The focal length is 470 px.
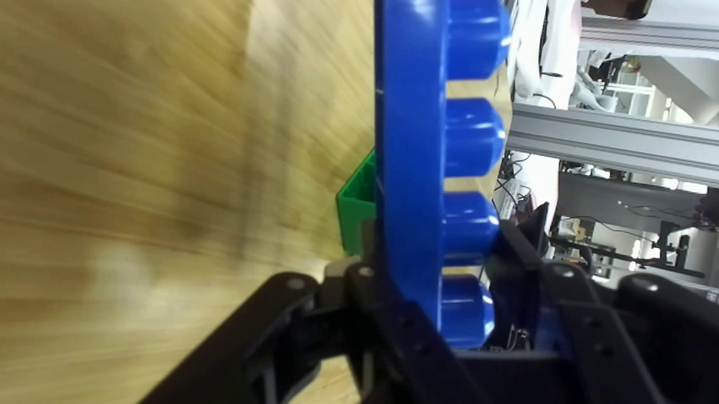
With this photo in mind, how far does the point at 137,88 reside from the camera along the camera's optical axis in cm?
10.6

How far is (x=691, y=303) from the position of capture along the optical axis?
0.112 metres

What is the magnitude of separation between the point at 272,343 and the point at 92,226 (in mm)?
48

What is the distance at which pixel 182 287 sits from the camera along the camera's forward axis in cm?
13.6

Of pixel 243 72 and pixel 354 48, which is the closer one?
pixel 243 72

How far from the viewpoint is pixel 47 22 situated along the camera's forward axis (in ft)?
0.280

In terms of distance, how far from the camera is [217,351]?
0.094m

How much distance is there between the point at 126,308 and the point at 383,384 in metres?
0.070

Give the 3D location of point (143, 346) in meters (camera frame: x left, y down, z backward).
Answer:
(0.059, 0.039, -0.128)

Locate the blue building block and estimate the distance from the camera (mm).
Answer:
[411,140], 135 mm

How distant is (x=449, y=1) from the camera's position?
4.90 inches

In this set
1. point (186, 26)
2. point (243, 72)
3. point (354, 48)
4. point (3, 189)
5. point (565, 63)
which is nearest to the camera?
point (3, 189)

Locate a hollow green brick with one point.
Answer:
(357, 219)

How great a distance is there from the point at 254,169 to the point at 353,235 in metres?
0.087

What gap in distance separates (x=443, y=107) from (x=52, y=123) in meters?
0.094

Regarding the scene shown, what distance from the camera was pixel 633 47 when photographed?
58.50 inches

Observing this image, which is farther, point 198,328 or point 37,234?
point 198,328

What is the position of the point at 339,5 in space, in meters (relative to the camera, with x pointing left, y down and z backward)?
(0.008, -0.076, -0.180)

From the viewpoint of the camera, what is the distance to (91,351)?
0.112 metres
